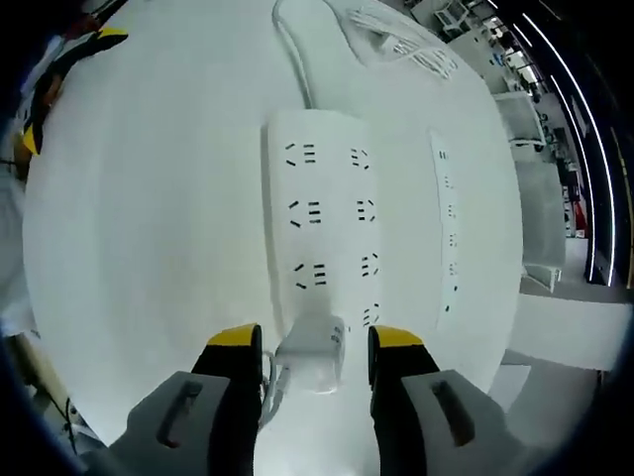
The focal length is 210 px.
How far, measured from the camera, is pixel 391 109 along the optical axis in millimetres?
221

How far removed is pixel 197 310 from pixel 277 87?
0.725ft

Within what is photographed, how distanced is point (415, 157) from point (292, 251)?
0.20 m

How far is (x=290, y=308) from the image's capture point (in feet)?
0.49

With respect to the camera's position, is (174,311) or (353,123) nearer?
(174,311)

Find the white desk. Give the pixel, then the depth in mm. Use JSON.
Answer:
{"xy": [149, 219], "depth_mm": 133}

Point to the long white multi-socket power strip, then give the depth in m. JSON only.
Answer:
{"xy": [322, 222], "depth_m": 0.151}

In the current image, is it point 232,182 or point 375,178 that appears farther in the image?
point 375,178

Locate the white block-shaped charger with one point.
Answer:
(309, 349)

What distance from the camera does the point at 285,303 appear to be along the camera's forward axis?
0.501 feet

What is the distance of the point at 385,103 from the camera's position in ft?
0.71

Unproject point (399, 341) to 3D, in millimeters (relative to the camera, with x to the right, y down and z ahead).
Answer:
(40, 49, 84)

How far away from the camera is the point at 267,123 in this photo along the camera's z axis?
0.549ft

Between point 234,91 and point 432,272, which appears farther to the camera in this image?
point 432,272

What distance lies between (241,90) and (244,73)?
25 millimetres

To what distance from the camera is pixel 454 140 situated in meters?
0.27

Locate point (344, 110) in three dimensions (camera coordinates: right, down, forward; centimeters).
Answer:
(3.1, -13.5, 19.4)

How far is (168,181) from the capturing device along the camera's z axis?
0.455 feet

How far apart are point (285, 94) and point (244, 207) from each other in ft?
0.40

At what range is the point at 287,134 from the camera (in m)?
0.15
